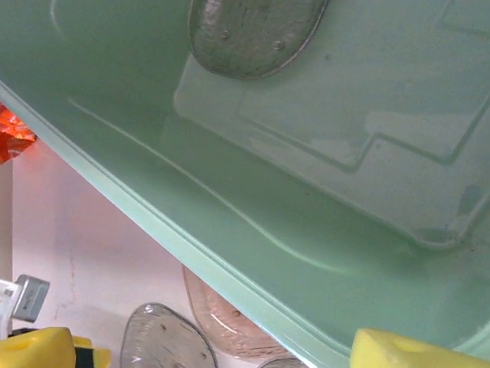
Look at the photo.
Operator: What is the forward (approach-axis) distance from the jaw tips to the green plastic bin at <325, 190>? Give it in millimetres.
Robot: About 210 millimetres
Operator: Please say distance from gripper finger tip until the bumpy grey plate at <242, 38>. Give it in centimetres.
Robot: About 32.2 centimetres
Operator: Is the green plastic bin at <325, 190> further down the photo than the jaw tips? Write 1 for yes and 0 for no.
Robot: 0
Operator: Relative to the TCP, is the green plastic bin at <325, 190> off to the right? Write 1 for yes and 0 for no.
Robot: 1
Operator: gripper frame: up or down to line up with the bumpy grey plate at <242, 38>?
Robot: Up
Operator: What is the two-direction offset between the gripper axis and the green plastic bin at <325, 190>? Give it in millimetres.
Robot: 95 millimetres right, then 41 millimetres down
